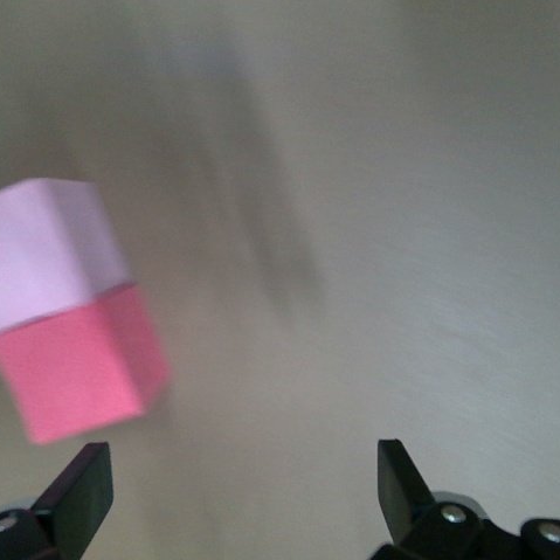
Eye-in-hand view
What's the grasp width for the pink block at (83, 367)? 79 mm
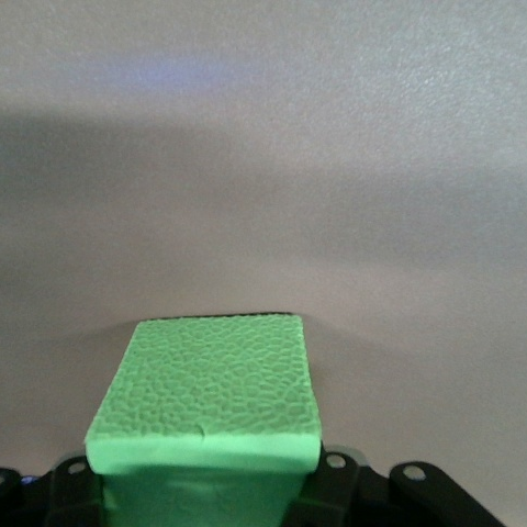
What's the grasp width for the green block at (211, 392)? 56 mm
